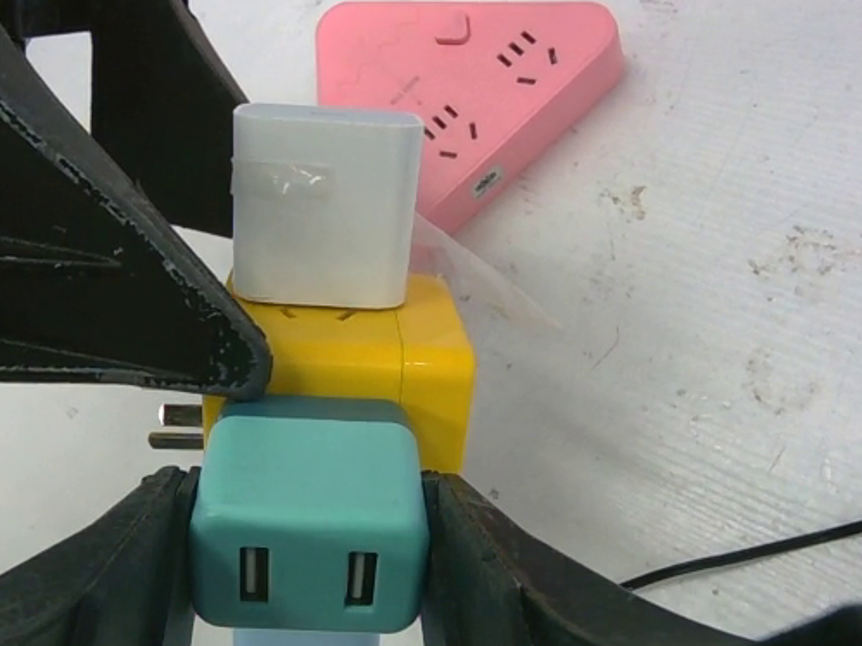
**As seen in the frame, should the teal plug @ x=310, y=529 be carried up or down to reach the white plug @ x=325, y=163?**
up

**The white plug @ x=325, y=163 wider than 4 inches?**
no

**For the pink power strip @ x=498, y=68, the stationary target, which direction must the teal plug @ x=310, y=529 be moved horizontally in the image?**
right

